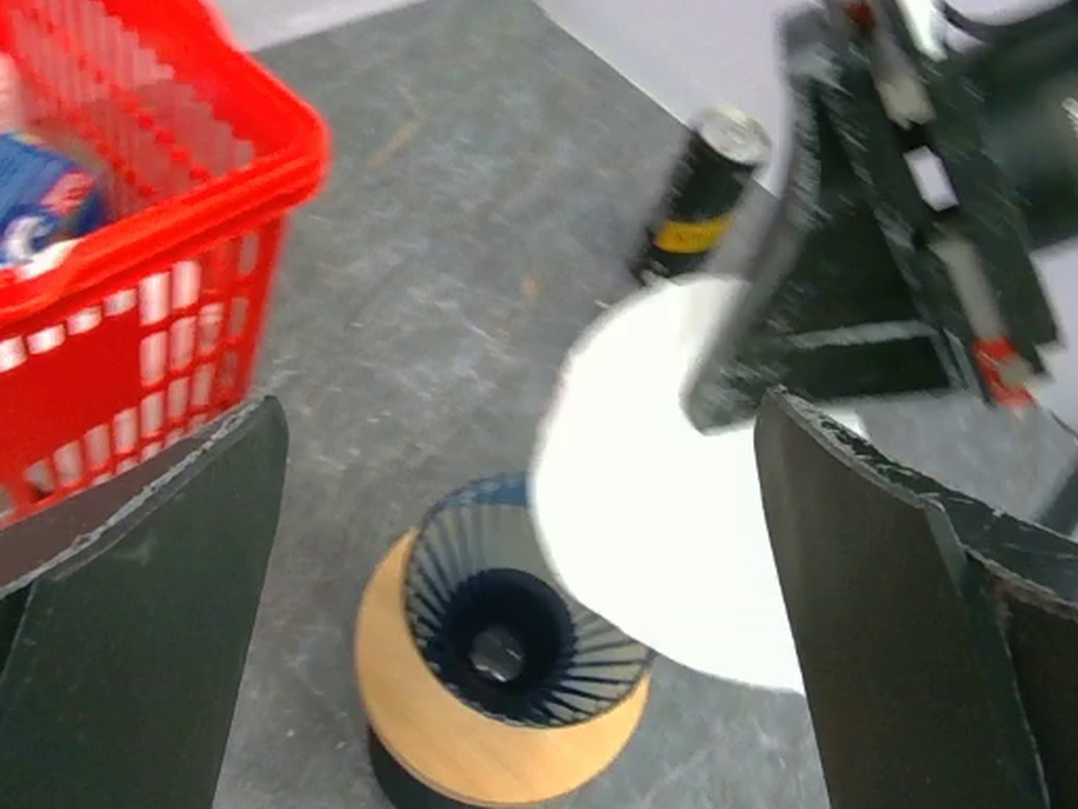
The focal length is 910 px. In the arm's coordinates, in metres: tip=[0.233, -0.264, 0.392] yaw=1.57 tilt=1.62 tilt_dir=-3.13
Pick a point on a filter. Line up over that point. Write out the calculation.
Filter: pixel (521, 649)
Where the gripper would land: below the image
Error right in the image ≈ 0.050 m
Error up in the image ≈ 0.065 m
Image right, in the arm's axes = (cos(yaw), sin(yaw)) = (cos(1.57), sin(1.57)) = (0.001, 1.000)
Image up, in the arm's axes = (-sin(yaw), cos(yaw)) = (-1.000, 0.001)
Move = error right * image right + error up * image up = 0.050 * (0.001, 1.000) + 0.065 * (-1.000, 0.001) = (-0.065, 0.050) m
Target = tip + move = (0.233, -0.264) + (-0.065, 0.050) = (0.168, -0.214) m
Distance to move = sqrt((-0.065)^2 + 0.050^2) = 0.082 m
Lined up before the move (within 0.02 m)? 0.082 >= 0.02, so no
